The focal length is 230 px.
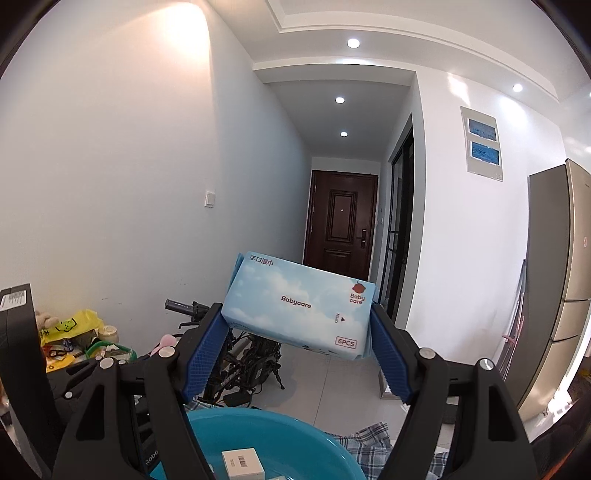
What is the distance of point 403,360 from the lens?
0.224 feet

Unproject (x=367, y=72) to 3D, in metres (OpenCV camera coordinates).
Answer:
(0.551, -1.309, 1.273)

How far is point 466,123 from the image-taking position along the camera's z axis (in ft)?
3.365

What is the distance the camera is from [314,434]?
286 millimetres

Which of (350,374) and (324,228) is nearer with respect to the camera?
(350,374)

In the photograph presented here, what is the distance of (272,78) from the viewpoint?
4.975 feet

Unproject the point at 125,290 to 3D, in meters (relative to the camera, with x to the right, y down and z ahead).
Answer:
(-0.682, 0.175, 0.720)

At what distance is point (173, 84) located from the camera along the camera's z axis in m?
0.735

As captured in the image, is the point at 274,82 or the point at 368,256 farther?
the point at 368,256

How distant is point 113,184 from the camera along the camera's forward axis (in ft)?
2.008

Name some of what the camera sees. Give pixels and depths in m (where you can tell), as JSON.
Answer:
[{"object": "tall refrigerator", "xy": [562, 277]}, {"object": "dark brown door", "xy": [342, 225], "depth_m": 3.940}, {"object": "blue basin", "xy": [296, 439], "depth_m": 0.289}]

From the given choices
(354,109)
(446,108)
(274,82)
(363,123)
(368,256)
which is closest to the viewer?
(446,108)

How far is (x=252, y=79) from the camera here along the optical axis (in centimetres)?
140.5

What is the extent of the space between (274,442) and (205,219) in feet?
3.882

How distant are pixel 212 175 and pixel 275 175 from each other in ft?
3.620

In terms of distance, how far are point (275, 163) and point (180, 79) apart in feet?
4.844

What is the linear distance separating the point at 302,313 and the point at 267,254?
2268 millimetres

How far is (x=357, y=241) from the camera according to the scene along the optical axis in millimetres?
3891
